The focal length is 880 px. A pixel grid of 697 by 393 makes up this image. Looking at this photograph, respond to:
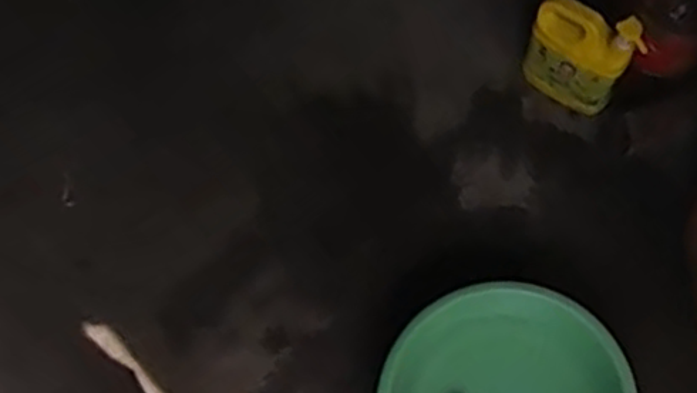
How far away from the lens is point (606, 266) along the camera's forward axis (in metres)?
1.38

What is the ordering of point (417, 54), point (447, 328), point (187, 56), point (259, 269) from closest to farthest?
point (447, 328)
point (259, 269)
point (417, 54)
point (187, 56)

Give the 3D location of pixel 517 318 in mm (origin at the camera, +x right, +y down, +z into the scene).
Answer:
(245, 177, 1265)

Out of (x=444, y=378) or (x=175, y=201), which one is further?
(x=175, y=201)

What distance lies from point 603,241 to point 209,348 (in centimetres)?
64.3

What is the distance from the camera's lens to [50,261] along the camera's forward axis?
1426mm

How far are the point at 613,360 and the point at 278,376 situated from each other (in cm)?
49.8

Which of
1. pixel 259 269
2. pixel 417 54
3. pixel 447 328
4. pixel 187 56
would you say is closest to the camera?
pixel 447 328

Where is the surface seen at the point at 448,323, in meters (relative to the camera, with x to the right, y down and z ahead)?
(0.147, 0.186, 1.279)

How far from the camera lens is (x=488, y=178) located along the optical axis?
1414 millimetres

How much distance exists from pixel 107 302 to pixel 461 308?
1.823ft

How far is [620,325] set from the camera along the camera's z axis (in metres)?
1.36

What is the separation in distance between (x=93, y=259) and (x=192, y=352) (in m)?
0.21

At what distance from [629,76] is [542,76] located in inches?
5.35

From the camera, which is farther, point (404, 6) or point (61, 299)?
point (404, 6)

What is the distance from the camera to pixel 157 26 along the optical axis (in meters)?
1.88

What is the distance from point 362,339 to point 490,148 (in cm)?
38.1

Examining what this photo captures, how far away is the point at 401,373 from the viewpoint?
4.234 ft

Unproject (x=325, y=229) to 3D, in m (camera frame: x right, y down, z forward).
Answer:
(-0.036, 0.053, 1.391)

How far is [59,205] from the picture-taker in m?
1.45

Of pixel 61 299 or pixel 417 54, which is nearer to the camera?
pixel 61 299

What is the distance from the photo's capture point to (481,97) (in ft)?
4.85

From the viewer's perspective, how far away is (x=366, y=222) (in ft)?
4.54
